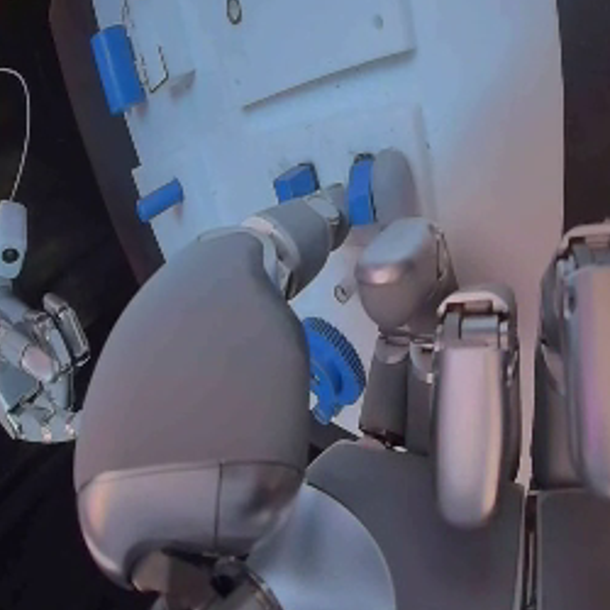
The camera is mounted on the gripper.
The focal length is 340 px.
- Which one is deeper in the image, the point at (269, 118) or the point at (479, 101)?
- the point at (269, 118)
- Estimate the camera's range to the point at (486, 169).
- around 10.2cm
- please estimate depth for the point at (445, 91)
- around 9.8cm
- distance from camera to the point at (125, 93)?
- around 24.1cm
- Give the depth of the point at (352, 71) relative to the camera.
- around 12.1cm
